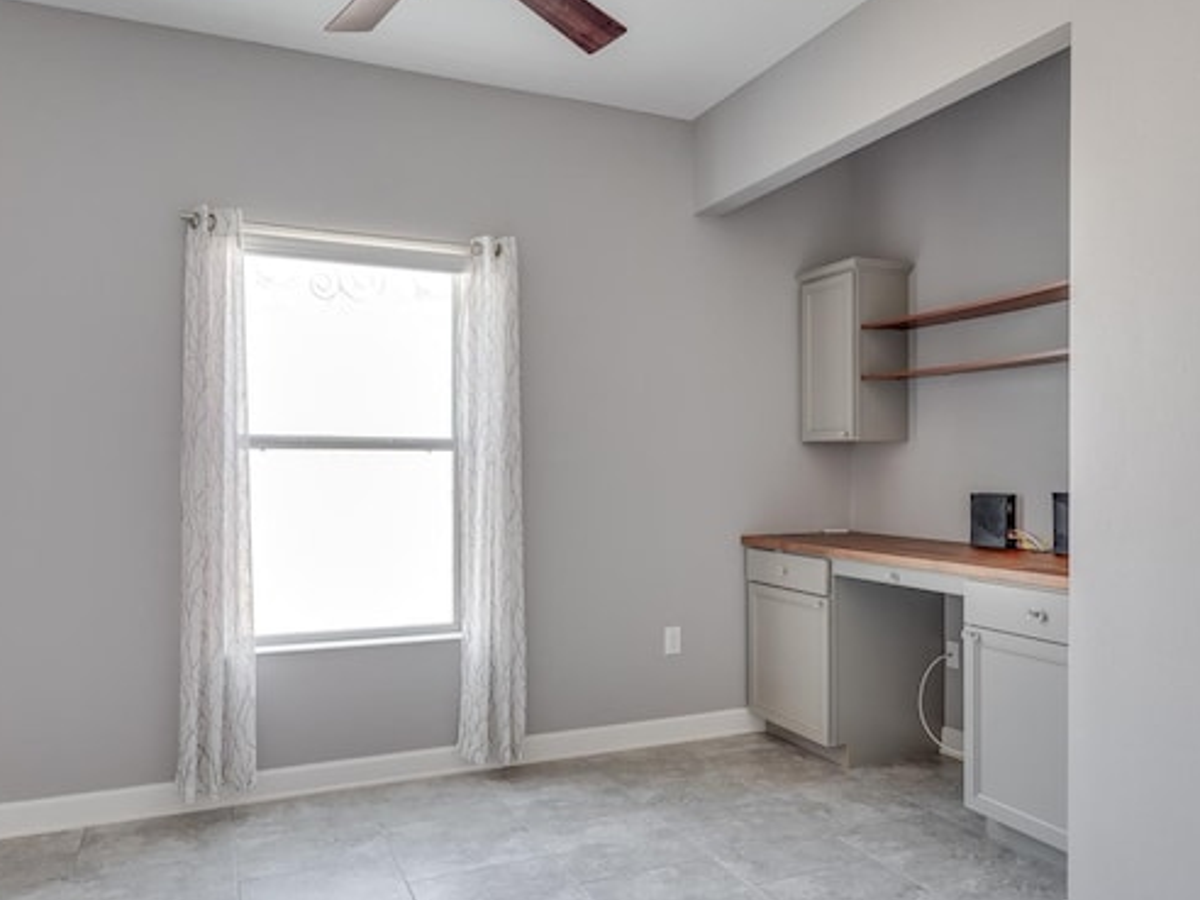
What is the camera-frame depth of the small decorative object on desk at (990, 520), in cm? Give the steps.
Edge pixels: (993, 491), (993, 549)
Actual size across the line of sight ≈ 21.7 cm
Size in the image = 549 - 491 = 58 px
Focal length ≈ 910 px
Distance = focal length * actual size / size in the image = 910 * 21.7 / 58 = 340.5 cm
